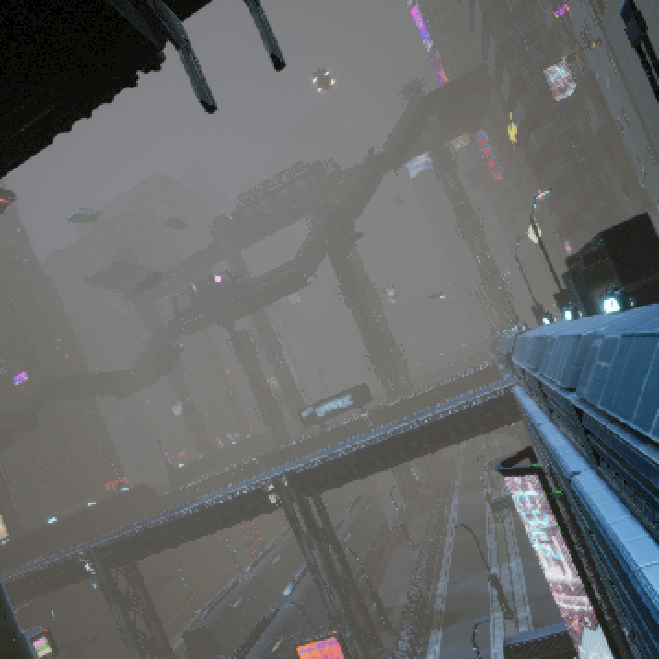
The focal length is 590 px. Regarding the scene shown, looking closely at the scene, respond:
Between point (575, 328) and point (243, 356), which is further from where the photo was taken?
point (243, 356)

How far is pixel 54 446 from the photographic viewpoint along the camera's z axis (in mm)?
67333

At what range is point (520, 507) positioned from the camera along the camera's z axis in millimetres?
35856

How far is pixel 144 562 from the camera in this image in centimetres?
5738

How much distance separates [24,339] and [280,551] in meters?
43.1

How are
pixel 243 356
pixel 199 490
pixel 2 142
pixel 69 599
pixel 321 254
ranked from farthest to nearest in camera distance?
pixel 243 356 → pixel 321 254 → pixel 199 490 → pixel 69 599 → pixel 2 142

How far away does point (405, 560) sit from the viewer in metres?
47.0

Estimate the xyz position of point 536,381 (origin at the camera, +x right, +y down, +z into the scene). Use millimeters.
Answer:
(5239, 1433, 15264)

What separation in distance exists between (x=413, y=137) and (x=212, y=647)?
2140 inches

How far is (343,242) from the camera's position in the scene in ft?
232

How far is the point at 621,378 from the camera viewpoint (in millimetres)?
6635

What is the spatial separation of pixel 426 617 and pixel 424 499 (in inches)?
1155

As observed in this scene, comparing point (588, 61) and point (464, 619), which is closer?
point (464, 619)

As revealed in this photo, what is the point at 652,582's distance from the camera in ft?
18.0

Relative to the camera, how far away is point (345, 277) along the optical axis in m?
71.6

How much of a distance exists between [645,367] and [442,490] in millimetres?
61465

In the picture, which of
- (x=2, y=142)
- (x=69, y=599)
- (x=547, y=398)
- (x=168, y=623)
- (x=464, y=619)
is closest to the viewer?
(x=2, y=142)

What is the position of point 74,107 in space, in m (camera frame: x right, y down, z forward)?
(-3.82, -3.23, 9.09)

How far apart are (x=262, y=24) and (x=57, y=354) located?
74.7m

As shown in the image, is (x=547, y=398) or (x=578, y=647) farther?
(x=578, y=647)

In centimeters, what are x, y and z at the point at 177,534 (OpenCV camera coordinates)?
(-892, 1206, 3268)

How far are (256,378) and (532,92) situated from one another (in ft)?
140

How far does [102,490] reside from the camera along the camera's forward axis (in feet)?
239
